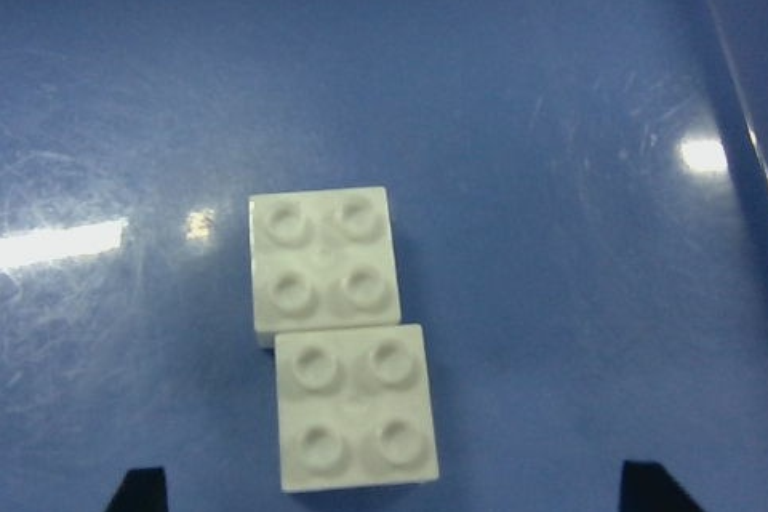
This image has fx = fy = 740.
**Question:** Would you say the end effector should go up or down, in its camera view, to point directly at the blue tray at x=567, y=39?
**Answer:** up

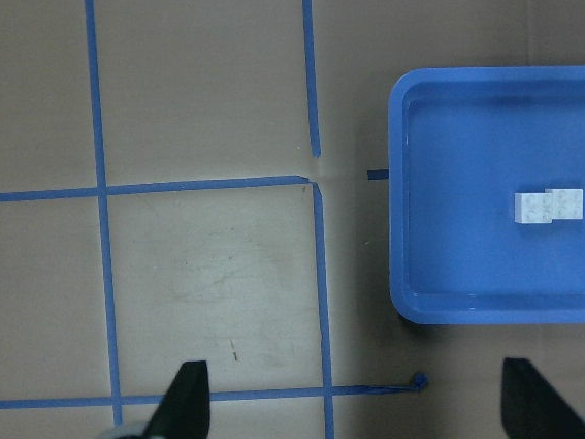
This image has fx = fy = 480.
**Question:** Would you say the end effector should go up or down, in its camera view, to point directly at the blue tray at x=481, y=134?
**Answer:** up

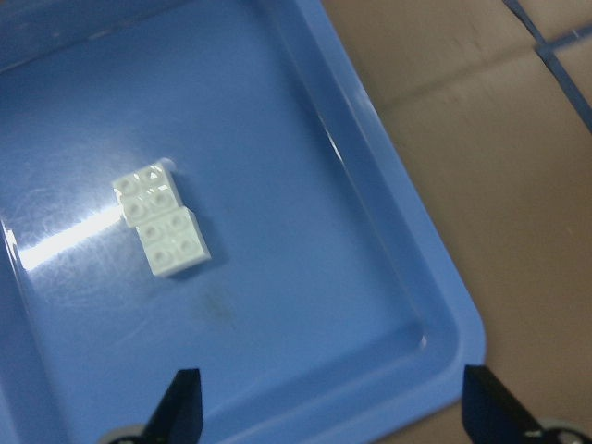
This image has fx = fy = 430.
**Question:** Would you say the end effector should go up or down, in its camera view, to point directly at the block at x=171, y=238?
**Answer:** up

